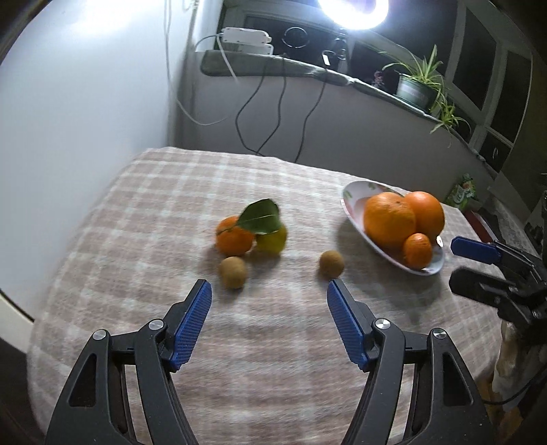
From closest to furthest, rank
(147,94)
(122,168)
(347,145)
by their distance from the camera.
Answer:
(122,168)
(147,94)
(347,145)

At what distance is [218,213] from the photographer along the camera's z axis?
0.239 meters

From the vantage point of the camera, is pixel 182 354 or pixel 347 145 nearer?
pixel 182 354

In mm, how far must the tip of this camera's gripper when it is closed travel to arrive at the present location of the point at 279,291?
56

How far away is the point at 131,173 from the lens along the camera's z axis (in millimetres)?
263

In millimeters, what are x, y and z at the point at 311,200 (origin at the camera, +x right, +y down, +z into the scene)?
(59, -38, 292)

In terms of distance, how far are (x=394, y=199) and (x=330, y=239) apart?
9.3cm

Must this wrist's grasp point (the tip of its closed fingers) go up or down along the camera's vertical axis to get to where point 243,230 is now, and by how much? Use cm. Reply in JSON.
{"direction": "up", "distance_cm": 3.2}

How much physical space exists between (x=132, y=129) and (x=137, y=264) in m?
0.276

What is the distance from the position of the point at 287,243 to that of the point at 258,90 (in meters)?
0.467

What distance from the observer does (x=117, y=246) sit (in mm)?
175

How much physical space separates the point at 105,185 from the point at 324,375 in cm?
36.4

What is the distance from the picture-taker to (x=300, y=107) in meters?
0.522

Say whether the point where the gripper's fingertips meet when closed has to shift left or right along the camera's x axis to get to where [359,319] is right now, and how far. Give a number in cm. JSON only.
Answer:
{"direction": "right", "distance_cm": 3.8}

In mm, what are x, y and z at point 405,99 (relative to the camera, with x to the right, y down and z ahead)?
(493, -463, 538)

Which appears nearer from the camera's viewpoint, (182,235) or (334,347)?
(334,347)

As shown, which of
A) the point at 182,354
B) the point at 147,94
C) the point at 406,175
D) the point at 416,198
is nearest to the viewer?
the point at 182,354

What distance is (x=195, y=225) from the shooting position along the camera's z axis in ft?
0.717

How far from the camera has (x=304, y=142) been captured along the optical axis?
2.001ft

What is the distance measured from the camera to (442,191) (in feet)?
2.434

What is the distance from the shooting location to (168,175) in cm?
27.4

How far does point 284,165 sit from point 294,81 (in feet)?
1.027

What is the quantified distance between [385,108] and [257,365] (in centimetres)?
72.2

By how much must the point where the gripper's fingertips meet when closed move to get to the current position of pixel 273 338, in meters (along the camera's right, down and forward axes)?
(0.003, 0.050, 0.017)

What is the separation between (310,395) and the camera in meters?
0.116

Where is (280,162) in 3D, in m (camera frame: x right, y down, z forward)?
(0.019, -0.116, 0.359)

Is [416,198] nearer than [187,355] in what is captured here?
No
